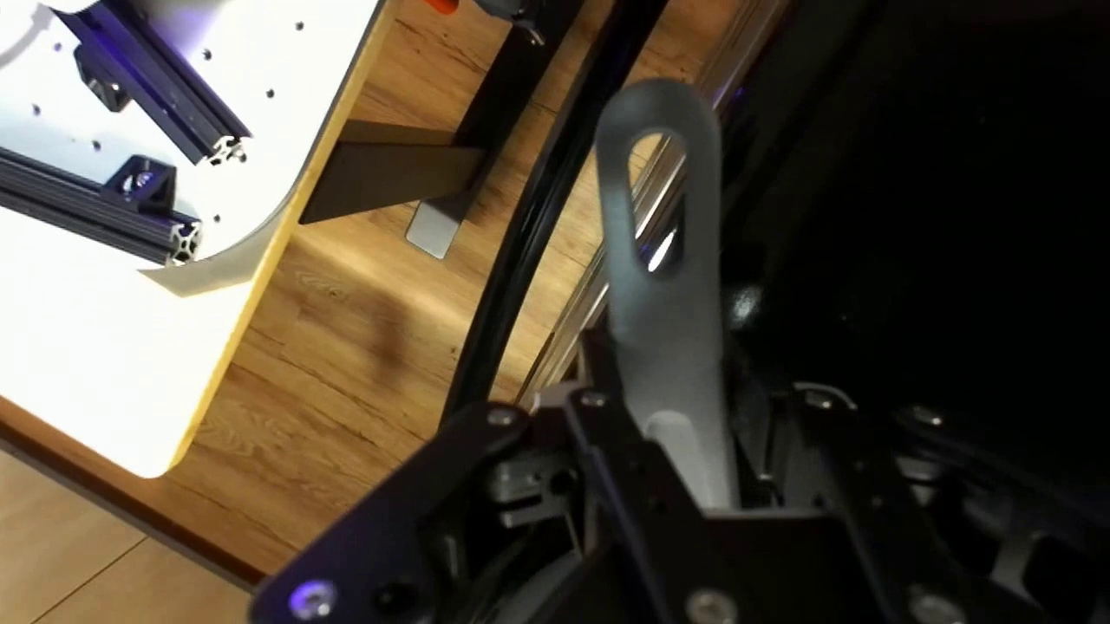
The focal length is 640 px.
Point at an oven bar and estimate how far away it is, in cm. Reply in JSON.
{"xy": [528, 242], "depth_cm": 33.5}
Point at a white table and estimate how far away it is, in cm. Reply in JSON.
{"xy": [95, 346], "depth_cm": 41.4}
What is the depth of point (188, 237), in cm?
36.5
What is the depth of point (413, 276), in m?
1.212
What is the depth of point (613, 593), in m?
0.082
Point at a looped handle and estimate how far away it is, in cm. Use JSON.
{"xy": [664, 320], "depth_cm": 16.8}
